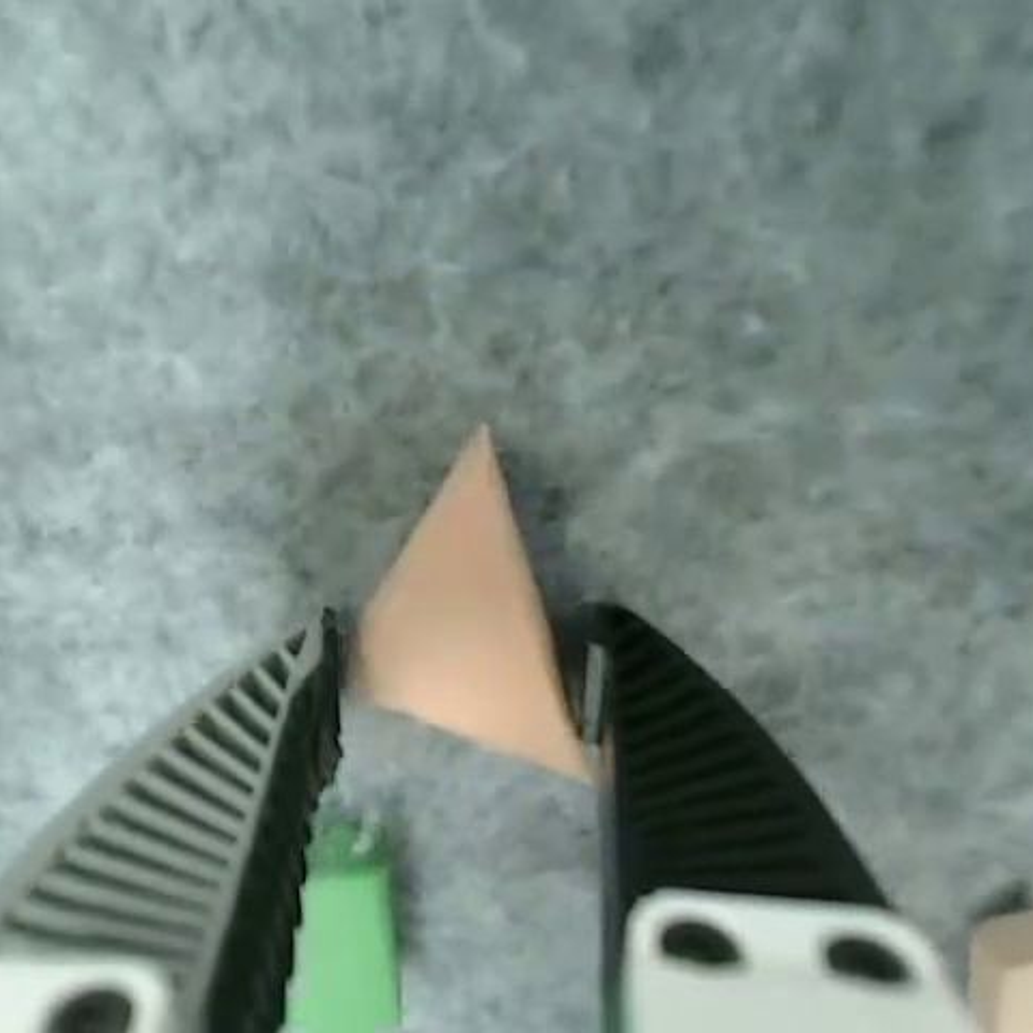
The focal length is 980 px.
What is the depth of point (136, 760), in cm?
9.7
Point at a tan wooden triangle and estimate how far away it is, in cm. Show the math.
Location: (465, 584)
Opposite edges: (353, 655), (542, 601)
Size in the image = √((542 - 353)² + (655 - 601)²) = 197 px
Physical size ≈ 2.5 cm
Distance from the camera = focal length · physical size / size in the image = 980 · 2.5 / 197 = 12.4 cm
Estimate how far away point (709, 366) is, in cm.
11.1
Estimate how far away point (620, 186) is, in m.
0.10
